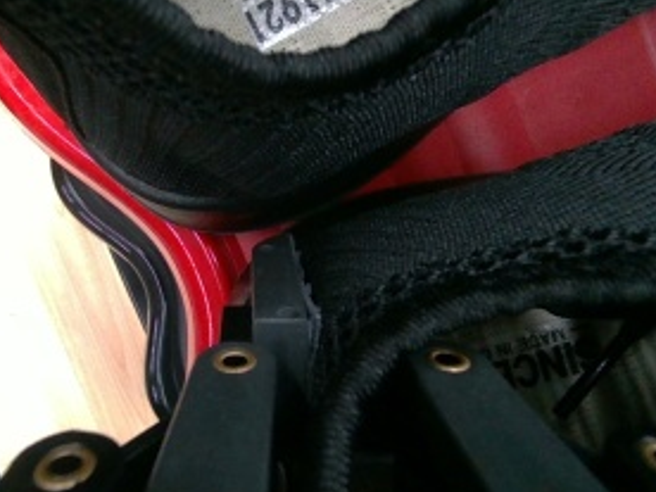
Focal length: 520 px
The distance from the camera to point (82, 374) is 0.415 m.
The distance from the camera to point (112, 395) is 0.423 m.
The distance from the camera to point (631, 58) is 0.152 m.
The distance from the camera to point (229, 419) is 0.061 m.
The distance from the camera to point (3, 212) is 0.401 m.
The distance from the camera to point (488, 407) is 0.065 m.
